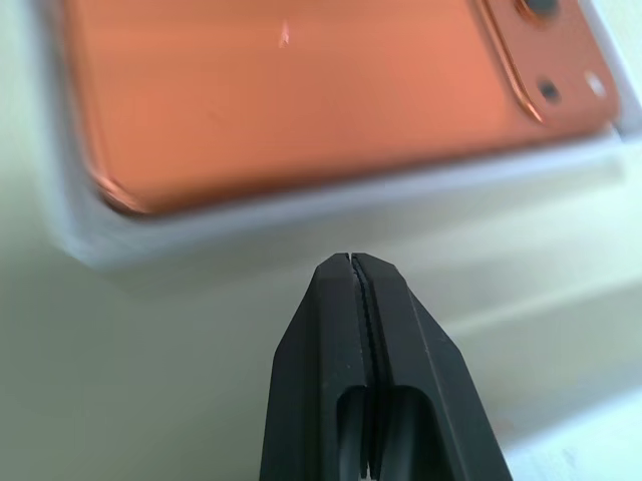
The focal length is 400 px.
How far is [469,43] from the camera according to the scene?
0.380 ft

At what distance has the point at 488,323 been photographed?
118 mm

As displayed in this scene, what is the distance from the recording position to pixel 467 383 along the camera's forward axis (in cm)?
6.1

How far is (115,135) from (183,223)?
24 millimetres

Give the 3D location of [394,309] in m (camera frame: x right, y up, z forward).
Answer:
(0.014, -0.012, 0.070)

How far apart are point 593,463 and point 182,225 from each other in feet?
0.42

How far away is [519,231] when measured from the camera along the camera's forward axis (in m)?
0.13

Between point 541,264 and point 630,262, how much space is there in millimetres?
38

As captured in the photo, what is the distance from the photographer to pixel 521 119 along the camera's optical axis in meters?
0.12

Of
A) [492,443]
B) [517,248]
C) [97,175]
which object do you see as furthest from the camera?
[517,248]

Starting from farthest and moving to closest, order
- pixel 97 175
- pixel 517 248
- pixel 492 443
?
1. pixel 517 248
2. pixel 97 175
3. pixel 492 443

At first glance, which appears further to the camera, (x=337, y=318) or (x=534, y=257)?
(x=534, y=257)

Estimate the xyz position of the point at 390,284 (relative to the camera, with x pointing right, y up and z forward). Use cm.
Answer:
(1.4, -0.8, 7.6)

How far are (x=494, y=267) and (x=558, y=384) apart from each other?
1.56 inches

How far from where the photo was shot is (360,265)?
0.279ft

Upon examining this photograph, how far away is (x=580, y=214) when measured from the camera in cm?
13.4

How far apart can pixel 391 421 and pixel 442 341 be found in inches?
0.63

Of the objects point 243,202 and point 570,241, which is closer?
point 243,202

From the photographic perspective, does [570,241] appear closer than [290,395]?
No

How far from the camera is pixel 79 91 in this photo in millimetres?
87

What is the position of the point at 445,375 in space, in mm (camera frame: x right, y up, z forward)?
(20, -21, 61)

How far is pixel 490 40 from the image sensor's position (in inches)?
4.68

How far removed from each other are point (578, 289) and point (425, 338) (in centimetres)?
9.3
